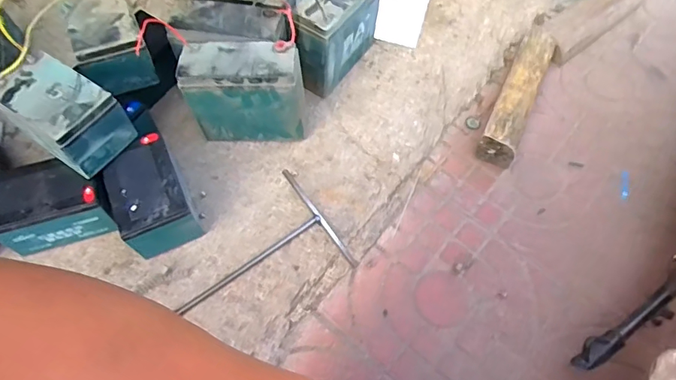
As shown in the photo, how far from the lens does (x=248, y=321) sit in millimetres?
705

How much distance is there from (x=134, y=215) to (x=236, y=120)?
0.746ft

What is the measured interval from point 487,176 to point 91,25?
713mm

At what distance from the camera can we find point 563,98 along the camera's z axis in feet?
3.21

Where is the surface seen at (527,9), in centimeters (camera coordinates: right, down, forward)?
(42.9, -40.9, 107.8)

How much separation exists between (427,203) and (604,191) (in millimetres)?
325

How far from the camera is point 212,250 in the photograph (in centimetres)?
74.5

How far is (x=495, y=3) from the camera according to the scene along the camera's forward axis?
106.5cm

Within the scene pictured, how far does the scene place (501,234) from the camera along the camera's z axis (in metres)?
0.82

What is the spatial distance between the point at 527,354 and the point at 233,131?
1.951ft

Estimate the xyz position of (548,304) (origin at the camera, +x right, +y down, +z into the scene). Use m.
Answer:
(0.335, 0.182, 0.757)

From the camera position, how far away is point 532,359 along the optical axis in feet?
2.34

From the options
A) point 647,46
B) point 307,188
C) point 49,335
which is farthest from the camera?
point 647,46

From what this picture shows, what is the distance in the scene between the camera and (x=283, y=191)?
0.80 meters

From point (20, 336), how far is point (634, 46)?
47.69 inches

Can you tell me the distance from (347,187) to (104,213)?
0.38m

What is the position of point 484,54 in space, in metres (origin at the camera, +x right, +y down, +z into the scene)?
(0.303, -0.282, 0.990)

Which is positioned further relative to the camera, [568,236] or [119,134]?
[568,236]

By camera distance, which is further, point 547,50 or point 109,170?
point 547,50

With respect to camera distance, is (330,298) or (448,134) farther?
(448,134)

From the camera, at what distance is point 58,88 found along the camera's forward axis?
666 mm

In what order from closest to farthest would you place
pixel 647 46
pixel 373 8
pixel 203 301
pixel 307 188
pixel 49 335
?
pixel 49 335 → pixel 203 301 → pixel 307 188 → pixel 373 8 → pixel 647 46

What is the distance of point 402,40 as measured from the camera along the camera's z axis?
0.99 metres
